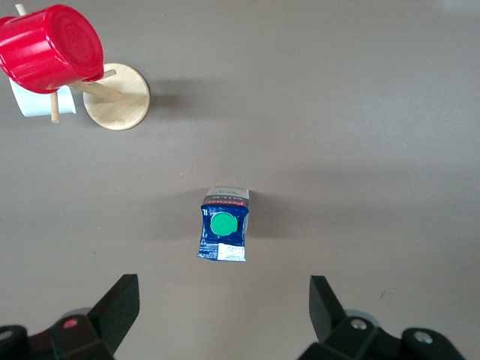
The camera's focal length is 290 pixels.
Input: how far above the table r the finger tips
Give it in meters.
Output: 0.430 meters
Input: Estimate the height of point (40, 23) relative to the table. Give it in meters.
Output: 0.304 meters
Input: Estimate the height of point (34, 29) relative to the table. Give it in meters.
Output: 0.304 meters
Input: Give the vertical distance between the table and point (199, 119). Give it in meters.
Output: 0.000 meters
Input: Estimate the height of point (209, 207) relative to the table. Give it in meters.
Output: 0.188 meters
